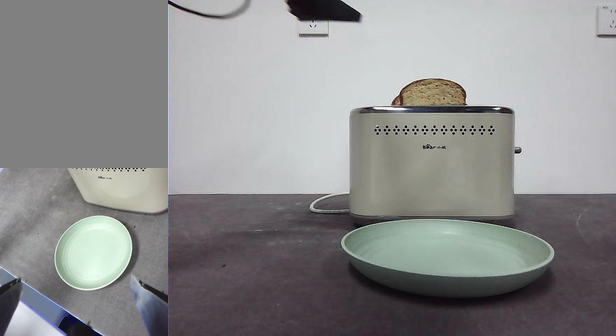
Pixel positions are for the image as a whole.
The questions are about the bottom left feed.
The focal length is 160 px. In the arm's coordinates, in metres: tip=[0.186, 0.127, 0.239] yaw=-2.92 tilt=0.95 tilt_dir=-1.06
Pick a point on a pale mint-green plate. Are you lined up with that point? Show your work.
Pale mint-green plate: at (68, 256)
Spot straight below the gripper: (118, 318)
Gap right in the image ≈ -0.112 m
Gap up in the image ≈ 0.158 m
Image right, in the arm's axes = (cos(yaw), sin(yaw)) = (cos(-2.92), sin(-2.92)) = (-0.976, -0.220)
Image up, in the arm's axes = (-sin(yaw), cos(yaw)) = (0.220, -0.976)
Move = gap right × image right + gap up × image up = -0.112 × (-0.976, -0.220) + 0.158 × (0.220, -0.976) = (0.144, -0.130) m
New position = tip + move = (0.186, 0.127) + (0.144, -0.130) = (0.330, -0.003) m
Distance to move = √(0.144² + (-0.130)²) = 0.194 m
Lined up (within 0.02 m)? 0.194 ≥ 0.02, so no
